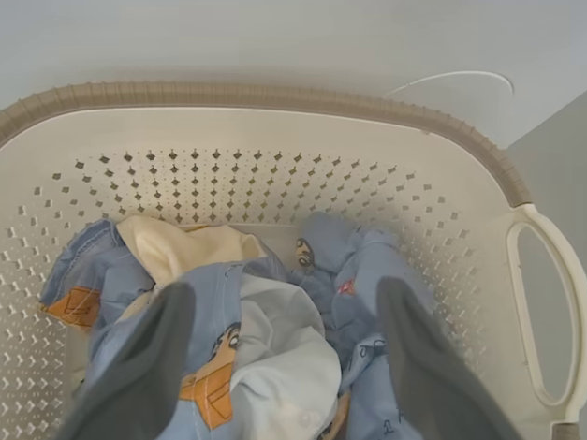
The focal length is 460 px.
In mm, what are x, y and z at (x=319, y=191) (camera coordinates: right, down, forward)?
(19, -19, 317)

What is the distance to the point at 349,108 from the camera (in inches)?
10.05

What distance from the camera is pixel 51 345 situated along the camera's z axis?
267mm

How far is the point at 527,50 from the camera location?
0.259m

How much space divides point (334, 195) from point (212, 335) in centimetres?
14.0

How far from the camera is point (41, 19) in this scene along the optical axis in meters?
0.191

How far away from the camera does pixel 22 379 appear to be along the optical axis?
0.238 m

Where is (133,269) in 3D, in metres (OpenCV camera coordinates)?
(-0.096, 0.030, 0.281)

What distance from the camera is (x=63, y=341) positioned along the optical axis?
0.913 feet

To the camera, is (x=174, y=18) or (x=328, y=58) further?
(x=328, y=58)

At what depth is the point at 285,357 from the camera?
0.217 m

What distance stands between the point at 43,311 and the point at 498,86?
0.312 m

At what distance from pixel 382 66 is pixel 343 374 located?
176 millimetres

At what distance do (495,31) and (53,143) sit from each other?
233 mm

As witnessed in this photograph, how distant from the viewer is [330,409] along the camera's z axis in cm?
24.0

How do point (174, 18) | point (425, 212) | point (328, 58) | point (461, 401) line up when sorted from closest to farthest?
point (461, 401)
point (174, 18)
point (328, 58)
point (425, 212)

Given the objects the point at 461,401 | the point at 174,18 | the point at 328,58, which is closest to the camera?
the point at 461,401

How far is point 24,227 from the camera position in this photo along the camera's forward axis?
0.242m

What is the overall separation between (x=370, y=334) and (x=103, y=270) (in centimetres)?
16.5

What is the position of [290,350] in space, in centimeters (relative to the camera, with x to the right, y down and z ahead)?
(-0.1, 6.4, 22.6)

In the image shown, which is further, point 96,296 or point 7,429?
point 96,296

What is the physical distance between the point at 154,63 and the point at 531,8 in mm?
191

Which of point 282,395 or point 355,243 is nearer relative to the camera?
point 282,395
